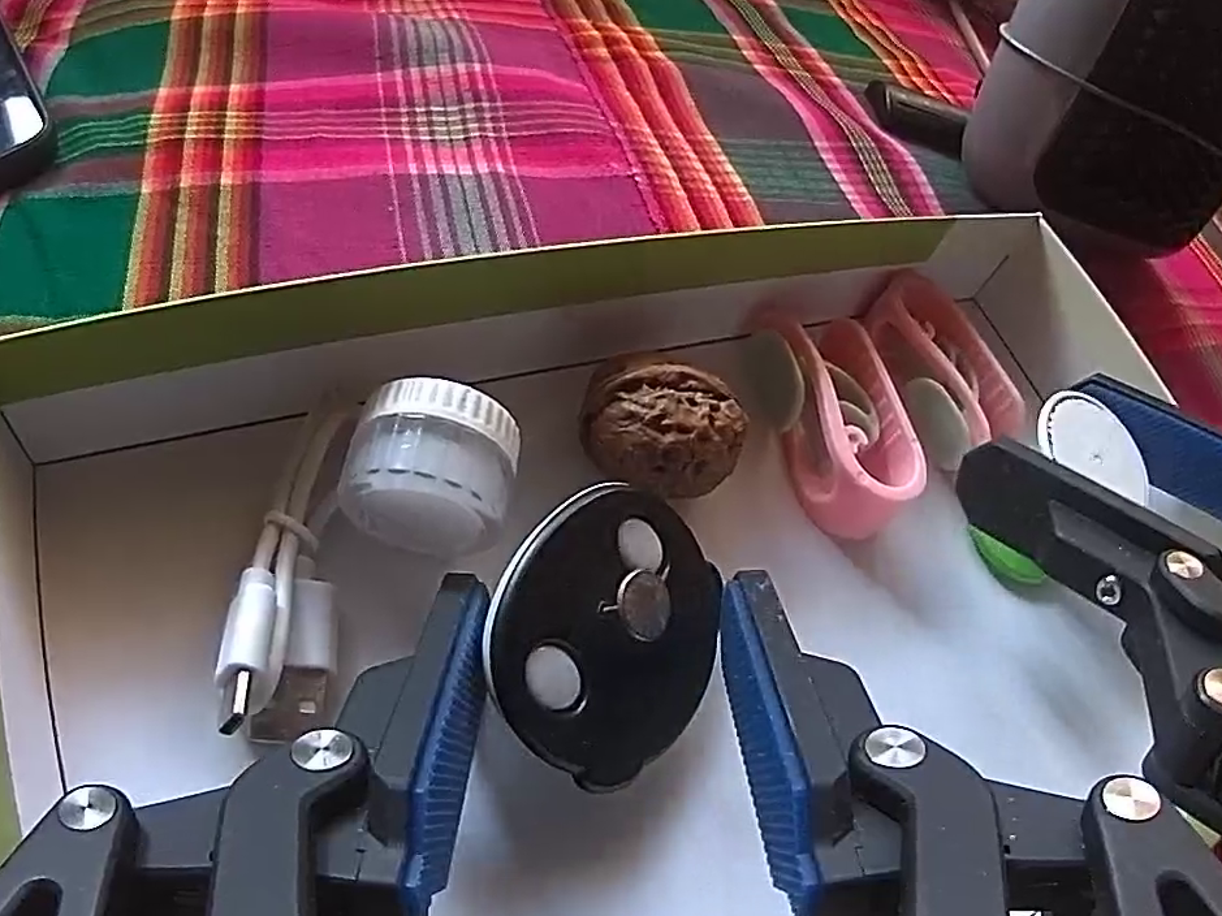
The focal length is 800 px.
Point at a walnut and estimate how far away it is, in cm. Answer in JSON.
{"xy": [664, 427], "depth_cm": 13.4}
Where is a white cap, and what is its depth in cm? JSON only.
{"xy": [447, 405], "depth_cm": 11.9}
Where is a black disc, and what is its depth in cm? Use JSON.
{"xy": [605, 635], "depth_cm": 11.4}
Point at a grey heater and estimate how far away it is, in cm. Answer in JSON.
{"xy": [1145, 82], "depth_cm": 19.5}
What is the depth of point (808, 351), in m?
0.160
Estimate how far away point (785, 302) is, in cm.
16.8
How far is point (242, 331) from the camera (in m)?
0.119
